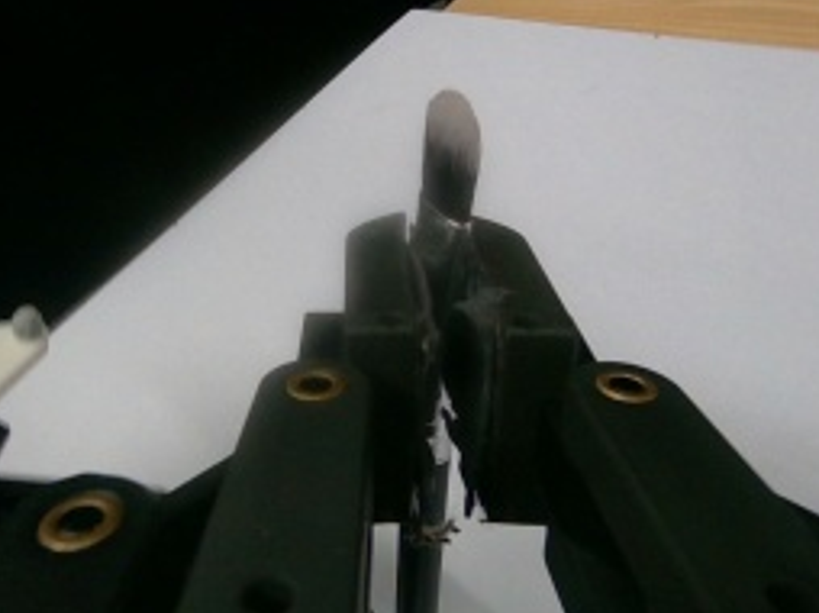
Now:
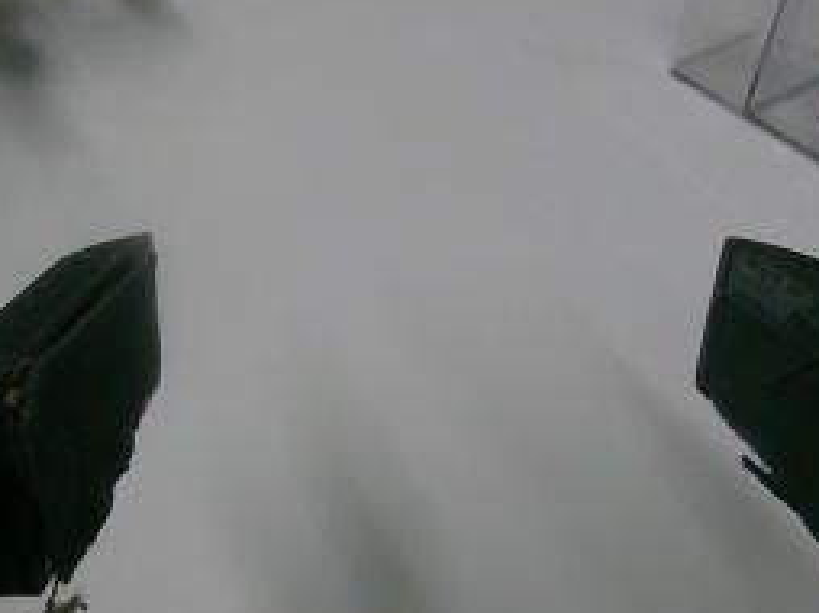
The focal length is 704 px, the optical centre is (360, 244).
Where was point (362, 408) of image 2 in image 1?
out of view
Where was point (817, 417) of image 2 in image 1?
on the gripper
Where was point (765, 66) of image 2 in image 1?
out of view
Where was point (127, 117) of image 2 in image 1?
out of view
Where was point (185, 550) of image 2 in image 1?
out of view
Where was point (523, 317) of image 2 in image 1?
out of view
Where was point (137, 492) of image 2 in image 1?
out of view
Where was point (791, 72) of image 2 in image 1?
out of view
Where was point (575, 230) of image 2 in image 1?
out of view
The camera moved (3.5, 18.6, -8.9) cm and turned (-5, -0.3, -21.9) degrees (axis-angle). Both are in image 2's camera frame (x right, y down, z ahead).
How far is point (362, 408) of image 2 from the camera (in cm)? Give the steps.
Match in image 1: out of view, so can't triangulate
Depth by eye ≈ 20.3 cm
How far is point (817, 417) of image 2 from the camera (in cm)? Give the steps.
Match in image 1: it moves with the camera, so can't triangulate
Depth by eye ≈ 7.5 cm
